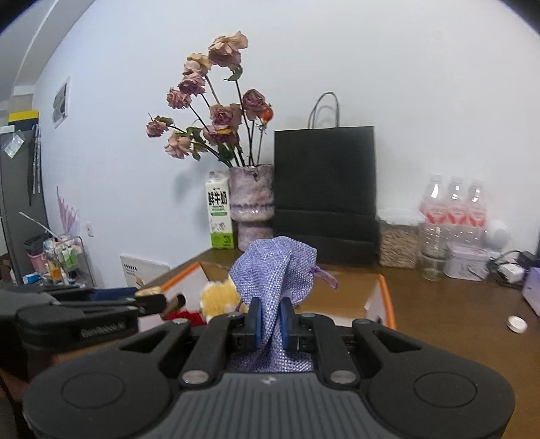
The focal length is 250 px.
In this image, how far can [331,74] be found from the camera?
561 mm

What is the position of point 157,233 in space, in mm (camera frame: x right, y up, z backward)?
(-502, 48, -1041)

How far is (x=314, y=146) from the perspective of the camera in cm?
55.8

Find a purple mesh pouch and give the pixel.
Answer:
[275,267]

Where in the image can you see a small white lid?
[516, 324]

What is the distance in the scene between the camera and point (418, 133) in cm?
52.1

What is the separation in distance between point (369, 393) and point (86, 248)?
1.943m

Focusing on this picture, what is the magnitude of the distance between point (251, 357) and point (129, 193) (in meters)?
1.208

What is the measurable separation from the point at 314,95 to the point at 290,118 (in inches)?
3.82

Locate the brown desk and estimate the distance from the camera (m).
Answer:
(449, 304), 0.380 m

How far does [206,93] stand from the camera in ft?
2.408

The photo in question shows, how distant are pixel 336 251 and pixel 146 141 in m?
0.883

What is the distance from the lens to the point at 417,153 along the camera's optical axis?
54.2cm

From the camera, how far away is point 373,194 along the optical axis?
519 millimetres

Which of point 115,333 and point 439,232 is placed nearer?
point 115,333

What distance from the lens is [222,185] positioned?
71.1cm

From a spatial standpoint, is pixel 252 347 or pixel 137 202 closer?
pixel 252 347

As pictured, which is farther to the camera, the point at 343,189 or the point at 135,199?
the point at 135,199

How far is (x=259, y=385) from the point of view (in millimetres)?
53

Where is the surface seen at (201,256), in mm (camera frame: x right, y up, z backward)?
(-202, -36, -718)
